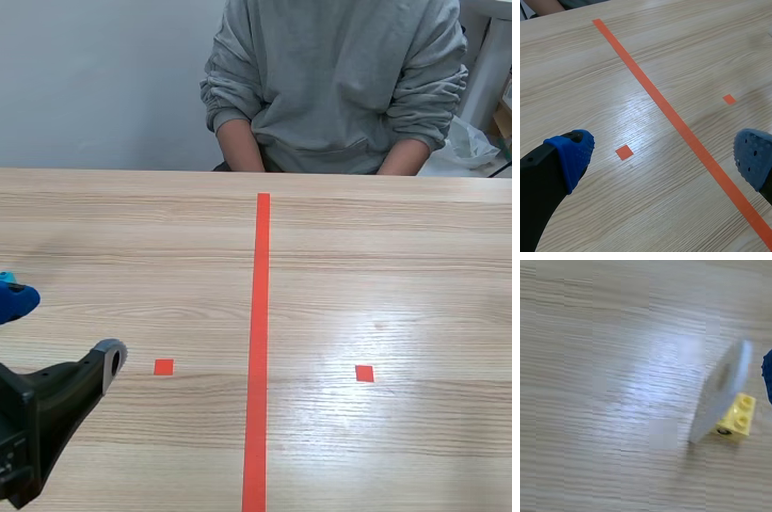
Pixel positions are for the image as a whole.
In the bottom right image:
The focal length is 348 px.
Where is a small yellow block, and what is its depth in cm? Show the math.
Location: (738, 416)
Endpoints: (731, 433), (741, 392)
Size in the image = sqrt((741 - 731)**2 + (433 - 392)**2) = 42 px
Physical size ~ 3.2 cm
Distance = focal length * physical size / size in the image = 348 * 3.2 / 42 = 26.5 cm
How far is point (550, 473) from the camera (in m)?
0.239
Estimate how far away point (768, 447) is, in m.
0.276
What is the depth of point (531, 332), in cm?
29.0
